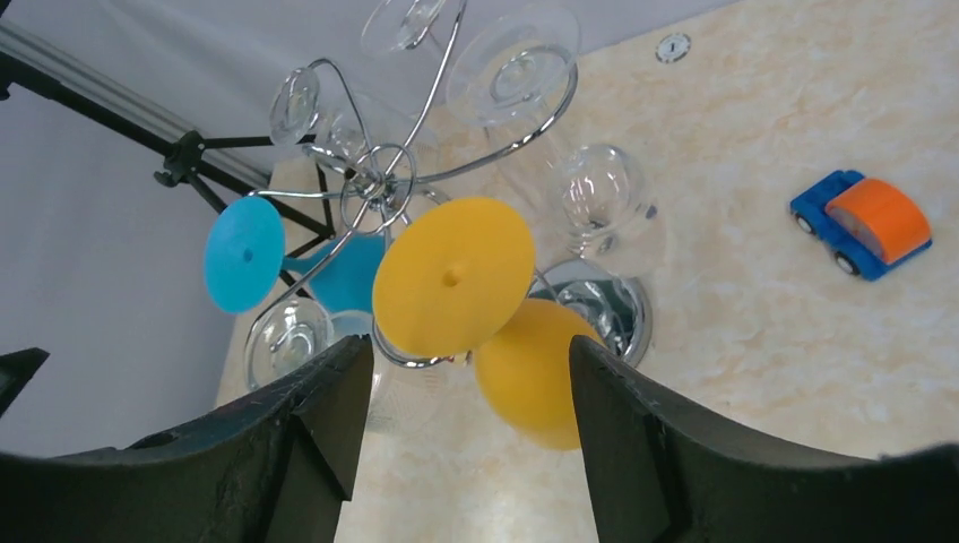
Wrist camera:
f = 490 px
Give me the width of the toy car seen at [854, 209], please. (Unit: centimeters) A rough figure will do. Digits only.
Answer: 9
